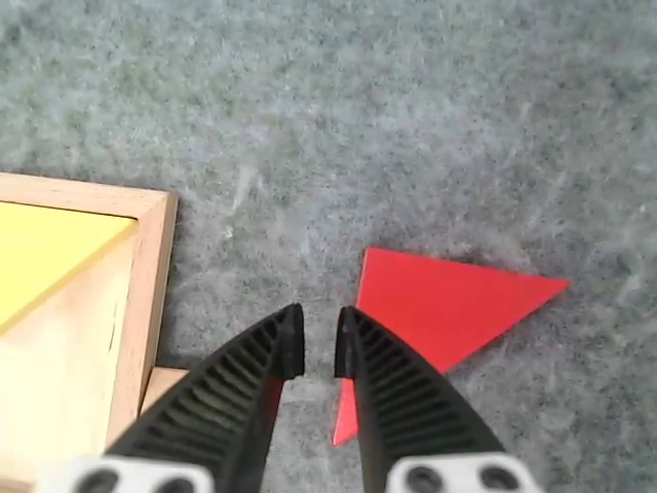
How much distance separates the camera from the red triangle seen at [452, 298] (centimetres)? 15
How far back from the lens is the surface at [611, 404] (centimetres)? 16
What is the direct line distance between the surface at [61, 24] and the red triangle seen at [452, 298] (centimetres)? 18
